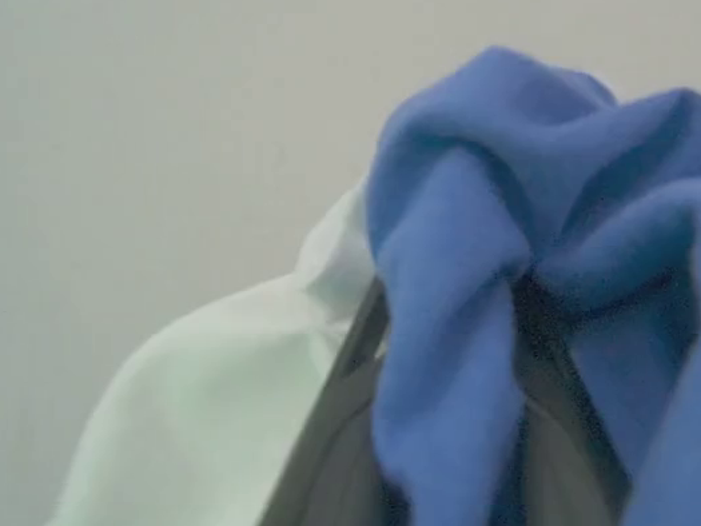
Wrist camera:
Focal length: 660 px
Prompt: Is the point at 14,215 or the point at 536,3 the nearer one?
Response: The point at 536,3.

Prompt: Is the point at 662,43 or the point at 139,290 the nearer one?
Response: The point at 662,43.

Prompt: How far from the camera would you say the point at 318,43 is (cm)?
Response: 42.7cm.

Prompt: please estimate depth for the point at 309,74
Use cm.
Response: 43.3cm.

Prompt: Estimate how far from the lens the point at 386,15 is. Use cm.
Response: 41.4cm.

